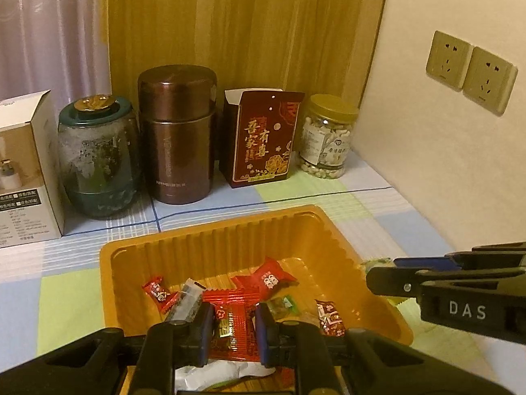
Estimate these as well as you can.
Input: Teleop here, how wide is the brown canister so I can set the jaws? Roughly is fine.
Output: ~10 centimeters.
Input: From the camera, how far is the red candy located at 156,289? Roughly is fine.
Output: ~32 centimeters.
